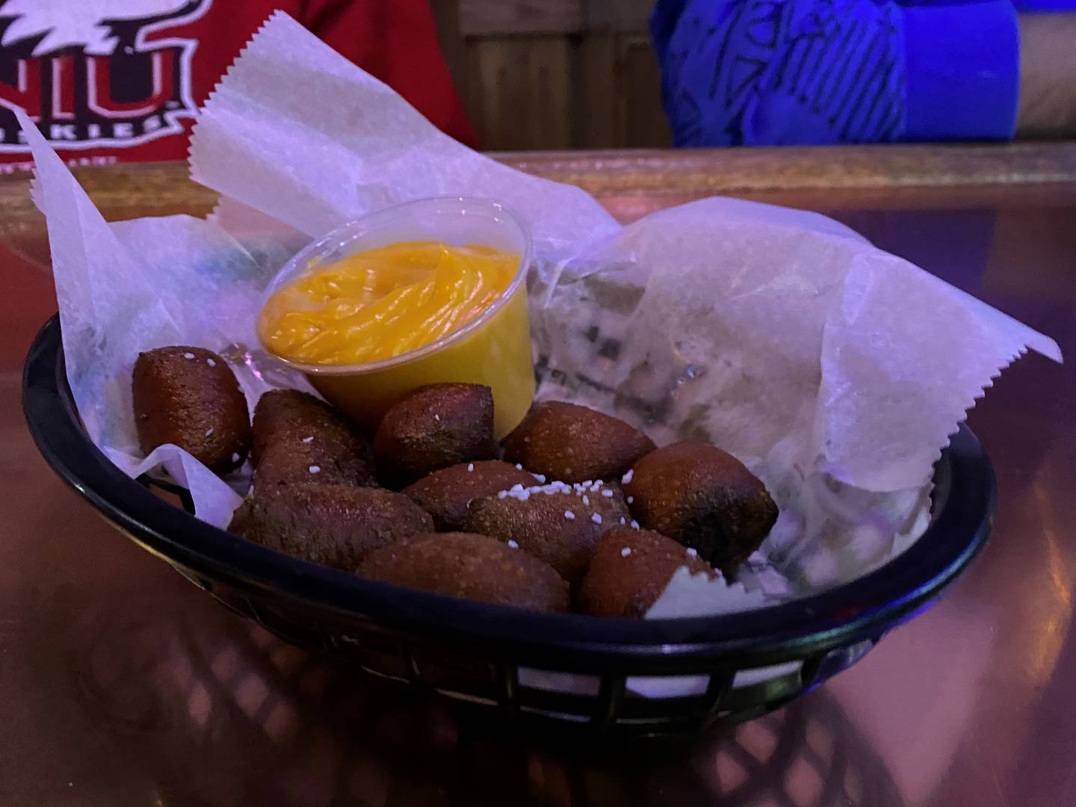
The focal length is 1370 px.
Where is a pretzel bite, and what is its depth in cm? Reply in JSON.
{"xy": [468, 569], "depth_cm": 26.8}
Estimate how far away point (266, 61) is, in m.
0.409
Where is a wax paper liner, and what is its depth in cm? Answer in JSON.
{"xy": [595, 291], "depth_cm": 40.1}
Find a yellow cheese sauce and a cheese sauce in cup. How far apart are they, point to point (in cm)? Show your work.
Yellow cheese sauce: pixel (383, 301), depth ~ 37.6 cm
Cheese sauce in cup: pixel (408, 307), depth ~ 37.4 cm
Gap across the image ~ 0.7 cm
Depth gap = 37.6 - 37.4 = 0.2 cm
Straight-line distance = sqrt(gap across the image**2 + depth gap**2) = sqrt(0.7**2 + 0.2**2) = 0.7 cm
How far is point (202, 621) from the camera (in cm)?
31.3
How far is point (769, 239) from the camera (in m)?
0.368
